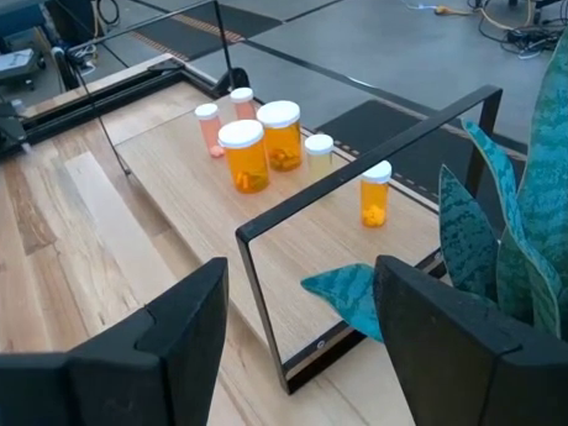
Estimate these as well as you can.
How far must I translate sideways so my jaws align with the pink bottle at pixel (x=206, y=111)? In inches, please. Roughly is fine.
left 3
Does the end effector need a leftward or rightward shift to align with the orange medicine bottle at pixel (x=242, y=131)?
left
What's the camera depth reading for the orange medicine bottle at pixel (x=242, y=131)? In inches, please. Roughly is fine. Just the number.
16
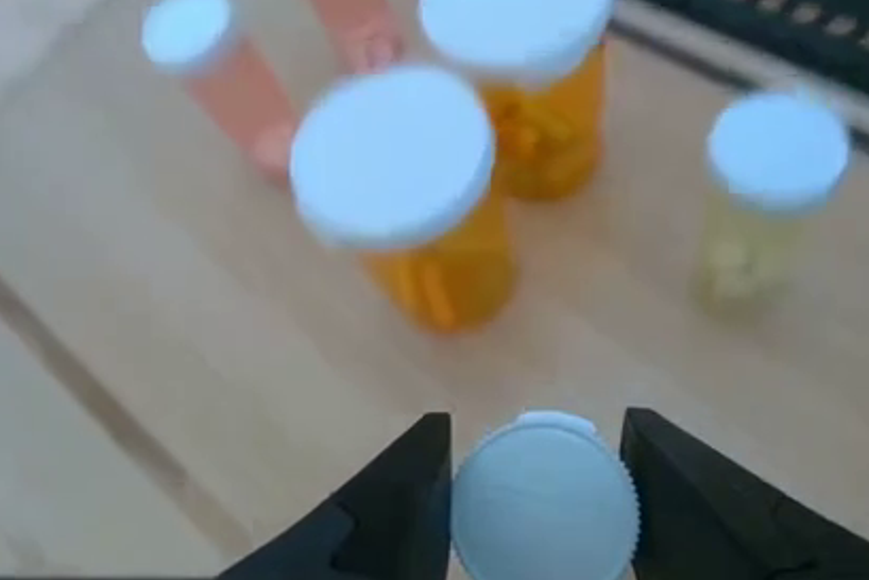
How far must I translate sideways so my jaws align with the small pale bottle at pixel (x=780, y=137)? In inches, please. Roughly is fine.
right 2
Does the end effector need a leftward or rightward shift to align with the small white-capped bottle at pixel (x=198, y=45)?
left
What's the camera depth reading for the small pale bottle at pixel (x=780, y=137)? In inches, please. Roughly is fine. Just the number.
5
